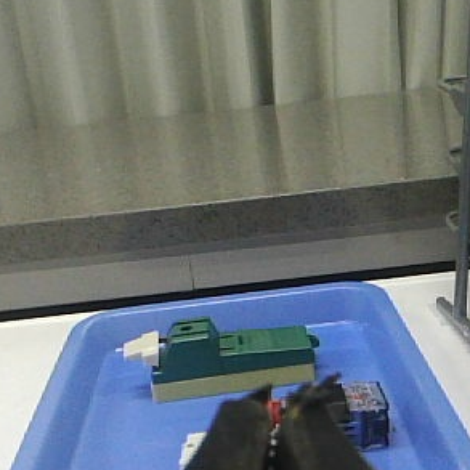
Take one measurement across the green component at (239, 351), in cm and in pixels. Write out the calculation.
Physical span ≈ 11.5 cm
Edge pixels: (158, 362), (316, 341)
Span in the image = √((316 - 158)² + (362 - 341)²) = 159 px
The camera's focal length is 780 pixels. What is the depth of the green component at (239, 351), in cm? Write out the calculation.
Distance from the camera = focal length × physical span / span in the image = 780 × 11.5 / 159 = 56.4 cm
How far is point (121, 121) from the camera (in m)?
1.290
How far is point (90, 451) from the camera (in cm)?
52.1
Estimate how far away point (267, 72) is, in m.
1.301
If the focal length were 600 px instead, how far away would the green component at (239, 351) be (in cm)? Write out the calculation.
Distance from the camera = focal length × physical span / span in the image = 600 × 11.5 / 159 = 43.4 cm
